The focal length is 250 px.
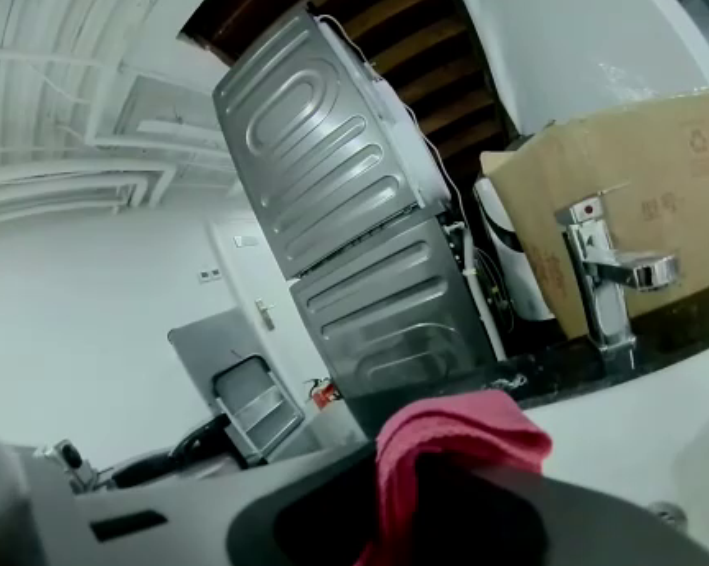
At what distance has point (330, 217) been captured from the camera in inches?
26.70

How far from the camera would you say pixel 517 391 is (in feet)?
0.721

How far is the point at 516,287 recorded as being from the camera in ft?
3.465

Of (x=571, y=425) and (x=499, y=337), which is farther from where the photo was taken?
(x=499, y=337)

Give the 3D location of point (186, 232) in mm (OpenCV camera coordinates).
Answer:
(-1550, -502, 2153)

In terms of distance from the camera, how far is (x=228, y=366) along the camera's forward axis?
5.754ft

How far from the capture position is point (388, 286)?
63.7 cm

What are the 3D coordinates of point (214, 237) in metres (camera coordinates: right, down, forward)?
(-1.379, -0.476, 2.373)

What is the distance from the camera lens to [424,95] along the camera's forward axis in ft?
4.955

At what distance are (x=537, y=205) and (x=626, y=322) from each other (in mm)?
250

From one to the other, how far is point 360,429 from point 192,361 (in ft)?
5.669

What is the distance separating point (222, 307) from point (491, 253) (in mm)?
2162

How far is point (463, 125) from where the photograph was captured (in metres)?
1.742

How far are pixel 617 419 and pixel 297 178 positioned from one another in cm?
81.3

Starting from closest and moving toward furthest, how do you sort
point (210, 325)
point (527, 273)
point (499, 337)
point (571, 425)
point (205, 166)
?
point (571, 425) < point (499, 337) < point (527, 273) < point (210, 325) < point (205, 166)

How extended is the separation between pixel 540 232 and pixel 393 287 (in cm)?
36.5

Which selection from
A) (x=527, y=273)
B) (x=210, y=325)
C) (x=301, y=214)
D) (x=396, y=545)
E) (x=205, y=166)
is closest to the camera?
(x=396, y=545)

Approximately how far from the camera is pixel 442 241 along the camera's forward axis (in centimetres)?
55.6

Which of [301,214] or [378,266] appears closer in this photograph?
[378,266]

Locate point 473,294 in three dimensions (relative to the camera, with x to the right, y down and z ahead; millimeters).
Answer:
(281, 22, 544)

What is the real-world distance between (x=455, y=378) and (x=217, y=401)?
5.728ft

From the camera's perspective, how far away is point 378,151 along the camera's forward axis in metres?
0.591

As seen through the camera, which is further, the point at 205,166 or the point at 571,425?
the point at 205,166
